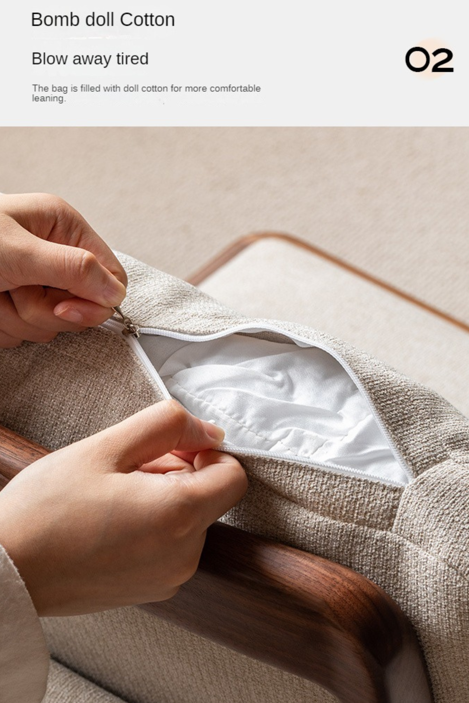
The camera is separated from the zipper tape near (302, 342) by 60.7 cm.
